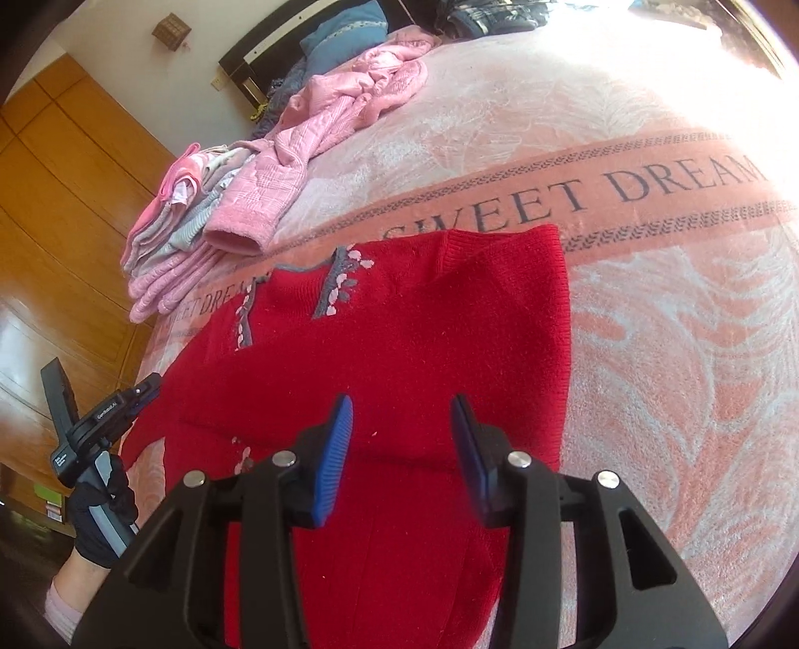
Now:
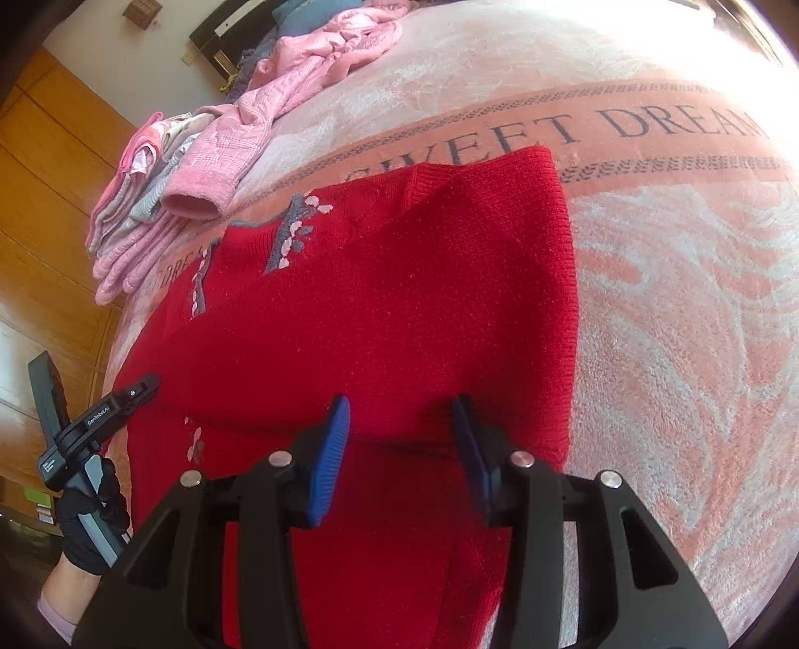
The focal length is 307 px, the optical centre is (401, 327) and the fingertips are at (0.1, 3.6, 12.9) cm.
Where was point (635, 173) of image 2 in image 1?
[631, 240]
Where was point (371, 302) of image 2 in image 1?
[409, 352]
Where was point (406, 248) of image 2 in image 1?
[439, 310]
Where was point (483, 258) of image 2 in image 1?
[499, 322]
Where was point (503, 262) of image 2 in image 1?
[514, 325]
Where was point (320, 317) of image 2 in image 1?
[367, 361]
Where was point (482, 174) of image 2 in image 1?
[501, 252]
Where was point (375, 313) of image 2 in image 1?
[413, 361]
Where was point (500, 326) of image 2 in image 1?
[509, 375]
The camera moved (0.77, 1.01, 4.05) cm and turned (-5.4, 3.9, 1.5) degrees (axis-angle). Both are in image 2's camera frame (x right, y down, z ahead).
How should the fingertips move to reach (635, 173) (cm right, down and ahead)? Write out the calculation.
Match in image 1: (631, 240)
Lens distortion: too large to triangulate
Depth by eye: about 12.0 cm
Right of the camera: about 13.4 cm
Down from the camera: about -8.8 cm
Offset = (right, down, depth) - fingertips = (13.4, -8.8, 12.0) - (0.1, 3.6, 12.9) = (13.3, -12.4, -0.9) cm
If I closed now, would that point be between the fingertips? no
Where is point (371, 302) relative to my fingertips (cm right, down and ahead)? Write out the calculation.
Match in image 1: (409, 352)
Lens distortion: small
Corrected for the turn = (409, 352) rotated by (5.4, -3.9, -1.5) degrees = (388, 323)
Disparity in y = 323 - 302 = 21 px
Pixels from centre = 323 - 327 = -4 px
Depth = (focal length * move down - pixels from centre * move ahead) / disparity = (307 * 1.01 - (-4) * 4.05) / 21 = (310.07 - (-16.2)) / 21 = 326.27 / 21 = 15.5 cm
Right of the camera = (x - centre x) * depth / focal length = (371 - 401) * 15.5 / 307 = -1.5 cm
Down from the camera = (y - centre y) * depth / focal length = (302 - 327) * 15.5 / 307 = -1.3 cm
Offset = (right, down, depth) - fingertips = (-1.5, -1.3, 15.5) - (0.1, 3.6, 12.9) = (-1.6, -4.9, 2.6) cm
If I closed now, would that point be between the fingertips? no
